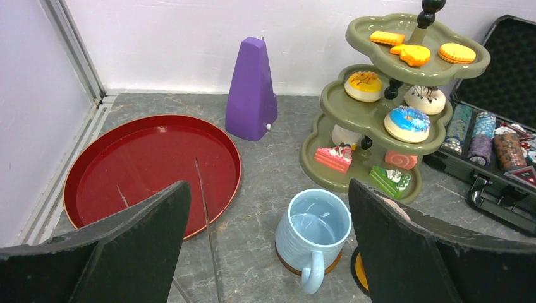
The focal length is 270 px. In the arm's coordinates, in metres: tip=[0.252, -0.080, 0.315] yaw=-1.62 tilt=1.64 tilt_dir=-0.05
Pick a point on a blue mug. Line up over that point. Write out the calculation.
Blue mug: pixel (315, 223)
Going straight down, the gripper lands: below the picture
Error right in the picture ≈ 0.101 m
Error up in the picture ≈ 0.136 m
Picture right, in the arm's axes = (cos(yaw), sin(yaw)) = (cos(-1.62), sin(-1.62)) = (-0.049, -0.999)
Picture up, in the arm's axes = (-sin(yaw), cos(yaw)) = (0.999, -0.049)
Move = error right · picture right + error up · picture up = 0.101 · (-0.049, -0.999) + 0.136 · (0.999, -0.049) = (0.131, -0.108) m
Goal = tip + move = (0.252, -0.080) + (0.131, -0.108) = (0.383, -0.188) m
Distance to move = √(0.131² + (-0.108)²) = 0.170 m
Already lined up (within 0.02 m)? 0.170 ≥ 0.02, so no
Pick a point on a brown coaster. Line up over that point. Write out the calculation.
Brown coaster: pixel (294, 271)
Going straight down, the gripper lands: below the picture
Error right in the picture ≈ 0.062 m
Error up in the picture ≈ 0.060 m
Picture right, in the arm's axes = (cos(yaw), sin(yaw)) = (cos(-1.62), sin(-1.62)) = (-0.049, -0.999)
Picture up, in the arm's axes = (-sin(yaw), cos(yaw)) = (0.999, -0.049)
Move = error right · picture right + error up · picture up = 0.062 · (-0.049, -0.999) + 0.060 · (0.999, -0.049) = (0.057, -0.065) m
Goal = tip + move = (0.252, -0.080) + (0.057, -0.065) = (0.309, -0.145) m
Distance to move = √(0.057² + (-0.065)²) = 0.086 m
Already lined up (within 0.02 m)? 0.086 ≥ 0.02, so no
